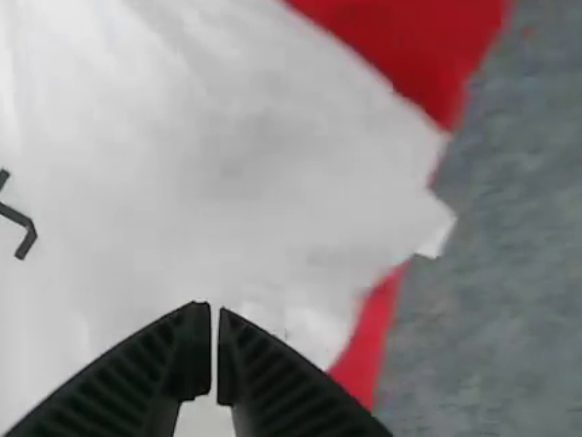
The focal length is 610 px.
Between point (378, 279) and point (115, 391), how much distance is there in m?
0.096

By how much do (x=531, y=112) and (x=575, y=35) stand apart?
1.35 inches

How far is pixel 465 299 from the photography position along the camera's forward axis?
0.271 m

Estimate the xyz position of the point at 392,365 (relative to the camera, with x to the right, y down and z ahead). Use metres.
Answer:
(0.044, 0.065, 0.270)

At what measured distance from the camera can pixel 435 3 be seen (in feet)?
0.519

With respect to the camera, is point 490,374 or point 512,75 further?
point 490,374

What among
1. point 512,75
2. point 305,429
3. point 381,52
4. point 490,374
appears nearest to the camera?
point 305,429

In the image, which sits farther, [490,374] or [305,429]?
[490,374]

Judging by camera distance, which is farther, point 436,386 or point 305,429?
point 436,386

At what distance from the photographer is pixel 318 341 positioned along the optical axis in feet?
0.576

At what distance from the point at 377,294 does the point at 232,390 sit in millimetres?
77

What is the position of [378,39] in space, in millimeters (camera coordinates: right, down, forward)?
(22, -46, 159)

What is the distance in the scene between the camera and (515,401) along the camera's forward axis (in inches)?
11.46

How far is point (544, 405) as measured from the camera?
29.6 centimetres

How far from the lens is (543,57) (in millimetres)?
252

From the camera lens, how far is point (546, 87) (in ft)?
0.839

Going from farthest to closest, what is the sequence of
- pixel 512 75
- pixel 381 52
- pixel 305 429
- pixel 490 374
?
pixel 490 374 > pixel 512 75 > pixel 381 52 > pixel 305 429

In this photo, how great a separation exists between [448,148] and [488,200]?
0.097 ft

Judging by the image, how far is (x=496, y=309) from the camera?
0.907ft

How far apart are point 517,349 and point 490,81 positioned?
122mm

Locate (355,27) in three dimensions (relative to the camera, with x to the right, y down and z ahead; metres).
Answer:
(0.016, -0.048, 0.157)

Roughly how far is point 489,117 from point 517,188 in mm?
34

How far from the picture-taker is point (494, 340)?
280 mm
